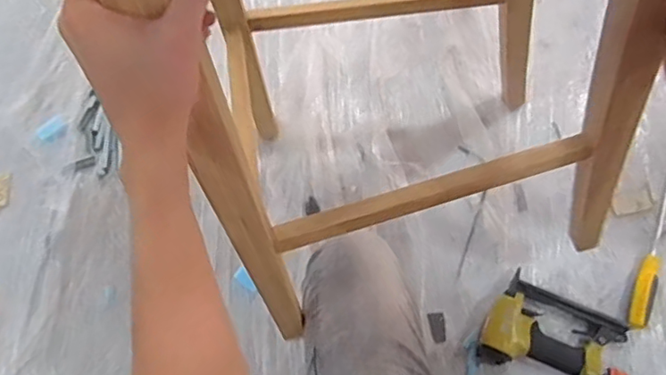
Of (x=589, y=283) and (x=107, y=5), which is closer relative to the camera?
(x=107, y=5)

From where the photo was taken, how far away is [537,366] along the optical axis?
83.0 centimetres

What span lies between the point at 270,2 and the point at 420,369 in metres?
0.722

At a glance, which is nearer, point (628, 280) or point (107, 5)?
point (107, 5)

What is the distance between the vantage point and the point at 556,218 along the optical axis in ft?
2.943

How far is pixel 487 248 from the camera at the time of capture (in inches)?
35.12

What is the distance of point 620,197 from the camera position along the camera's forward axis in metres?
0.892

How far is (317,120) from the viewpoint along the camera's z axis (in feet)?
3.205

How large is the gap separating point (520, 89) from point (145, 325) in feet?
2.469

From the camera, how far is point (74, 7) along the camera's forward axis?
330mm

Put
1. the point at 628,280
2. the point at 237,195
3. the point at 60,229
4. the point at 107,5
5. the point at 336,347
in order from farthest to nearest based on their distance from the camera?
the point at 60,229, the point at 628,280, the point at 336,347, the point at 237,195, the point at 107,5

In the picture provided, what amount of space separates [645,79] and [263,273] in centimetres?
41.6

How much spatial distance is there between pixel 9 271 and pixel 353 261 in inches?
22.28

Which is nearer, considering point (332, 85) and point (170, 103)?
point (170, 103)

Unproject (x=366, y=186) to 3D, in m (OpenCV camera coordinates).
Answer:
(0.056, -0.003, 0.925)

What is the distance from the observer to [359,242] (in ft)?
2.643

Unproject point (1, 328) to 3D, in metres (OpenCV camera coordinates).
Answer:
(-0.507, 0.215, 0.918)

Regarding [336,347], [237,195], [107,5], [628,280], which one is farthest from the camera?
[628,280]

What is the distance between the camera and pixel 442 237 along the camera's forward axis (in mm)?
900

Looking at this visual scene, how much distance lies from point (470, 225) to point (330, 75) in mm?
355

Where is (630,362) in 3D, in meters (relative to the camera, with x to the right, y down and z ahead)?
(0.437, 0.256, 0.819)

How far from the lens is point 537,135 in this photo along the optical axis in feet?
3.066

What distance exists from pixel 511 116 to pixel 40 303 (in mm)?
815
